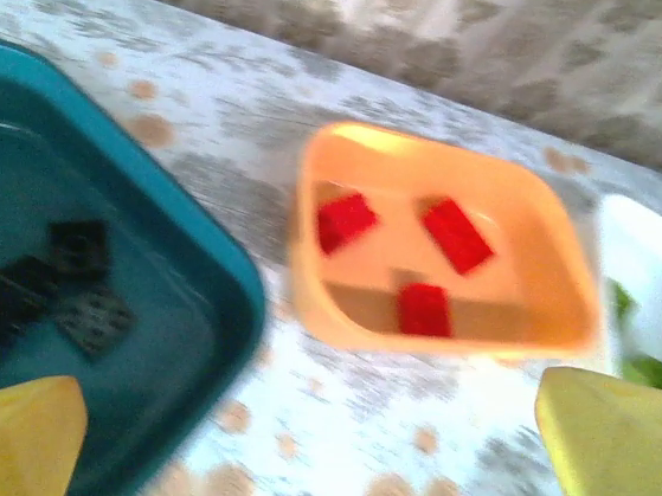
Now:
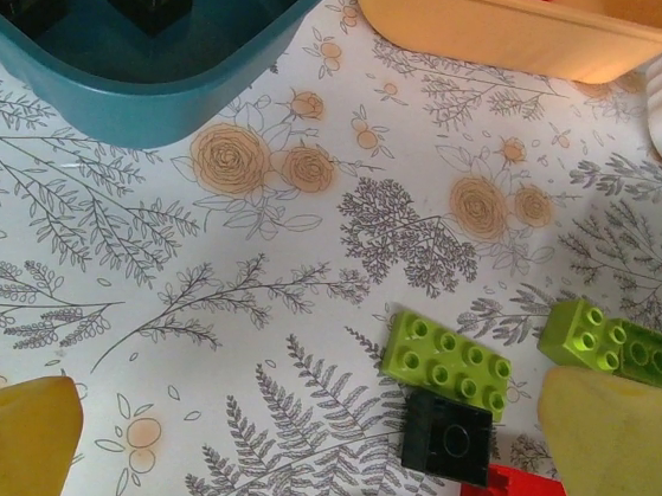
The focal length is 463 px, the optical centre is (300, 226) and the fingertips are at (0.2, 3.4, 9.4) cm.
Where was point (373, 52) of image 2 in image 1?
[304, 349]
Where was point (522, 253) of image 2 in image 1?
out of view
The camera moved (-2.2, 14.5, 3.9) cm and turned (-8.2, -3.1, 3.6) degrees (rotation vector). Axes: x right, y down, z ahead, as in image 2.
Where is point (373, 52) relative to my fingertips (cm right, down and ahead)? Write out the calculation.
Match in image 1: (304, 349)
Lens distortion: small
Corrected for the turn = (304, 349) rotated by (8.2, 3.1, -3.6) degrees = (334, 279)
Shift in y = 279 - 52 = 227 px
Pixels from centre = 279 - 226 = 53 px
Depth = (focal length * move down - pixels from centre * move ahead) / shift = (463 * 14.5 - 53 * 3.9) / 227 = (6713.5 - 206.7) / 227 = 6506.8 / 227 = 28.7 cm
Right of the camera = (x - centre x) * depth / focal length = (373 - 300) * 28.7 / 463 = 4.5 cm
Down from the camera = (y - centre y) * depth / focal length = (52 - 226) * 28.7 / 463 = -10.8 cm
Offset = (right, down, depth) - fingertips = (4.5, -10.8, 28.7) - (0.2, 3.4, 9.4) = (4.3, -14.2, 19.3) cm
Between the fingers? no
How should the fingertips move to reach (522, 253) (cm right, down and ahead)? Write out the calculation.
Match in image 1: out of view, so can't triangulate
Depth by eye ≈ 27.0 cm
Right of the camera ≈ 13.1 cm
Down from the camera ≈ 1.6 cm
Offset = (right, down, depth) - fingertips = (13.1, 1.6, 27.0) - (0.2, 3.4, 9.4) = (12.9, -1.8, 17.6) cm
Between the fingers? no
